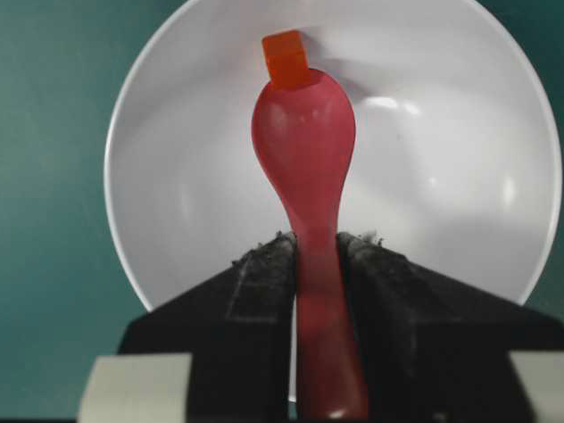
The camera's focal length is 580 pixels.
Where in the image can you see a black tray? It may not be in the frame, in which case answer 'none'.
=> none
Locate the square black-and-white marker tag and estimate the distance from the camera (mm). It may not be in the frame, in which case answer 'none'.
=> none
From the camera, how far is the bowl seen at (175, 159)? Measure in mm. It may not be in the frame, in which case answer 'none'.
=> 231 millimetres
